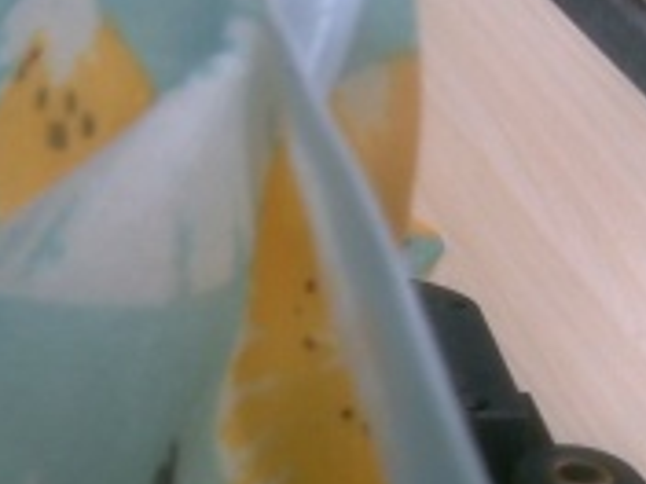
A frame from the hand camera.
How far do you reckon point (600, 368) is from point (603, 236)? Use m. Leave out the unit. 0.072
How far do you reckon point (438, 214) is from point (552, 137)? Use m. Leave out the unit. 0.088
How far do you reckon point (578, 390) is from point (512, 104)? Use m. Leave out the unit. 0.158
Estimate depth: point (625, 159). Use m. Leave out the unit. 0.403
